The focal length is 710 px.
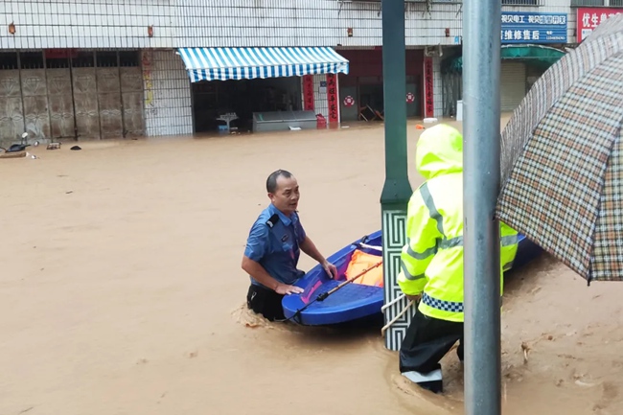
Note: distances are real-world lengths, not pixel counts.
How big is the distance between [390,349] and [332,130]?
14.9 metres

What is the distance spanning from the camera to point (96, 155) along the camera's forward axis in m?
14.8

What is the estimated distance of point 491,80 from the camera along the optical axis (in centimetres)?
205

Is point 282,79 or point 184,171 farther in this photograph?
point 282,79

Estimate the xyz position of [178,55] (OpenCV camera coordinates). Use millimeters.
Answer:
(-3445, -3955, 18500)

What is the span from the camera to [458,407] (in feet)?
11.6

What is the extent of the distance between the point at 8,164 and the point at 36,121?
4014mm

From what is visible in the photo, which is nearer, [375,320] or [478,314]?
[478,314]

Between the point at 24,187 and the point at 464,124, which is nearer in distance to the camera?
the point at 464,124

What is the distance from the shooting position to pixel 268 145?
1577 centimetres

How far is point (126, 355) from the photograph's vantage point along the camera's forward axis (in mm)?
4586

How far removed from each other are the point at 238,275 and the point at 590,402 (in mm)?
3447

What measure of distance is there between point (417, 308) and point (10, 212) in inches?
273

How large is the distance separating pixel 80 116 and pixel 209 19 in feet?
13.5

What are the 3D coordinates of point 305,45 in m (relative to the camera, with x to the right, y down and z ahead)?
(-0.17, -4.49, 19.77)

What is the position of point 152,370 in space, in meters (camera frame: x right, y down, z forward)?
(-0.96, 0.99, 4.32)

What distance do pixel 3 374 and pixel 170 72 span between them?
49.9 feet

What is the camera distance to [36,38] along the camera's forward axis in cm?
1623

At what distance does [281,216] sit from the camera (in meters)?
4.70

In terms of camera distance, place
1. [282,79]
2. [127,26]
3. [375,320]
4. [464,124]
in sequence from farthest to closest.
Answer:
[282,79]
[127,26]
[375,320]
[464,124]

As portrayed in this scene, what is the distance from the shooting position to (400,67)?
3.83 meters

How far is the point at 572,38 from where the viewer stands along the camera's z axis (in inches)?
939

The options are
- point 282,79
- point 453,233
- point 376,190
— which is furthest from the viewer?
point 282,79
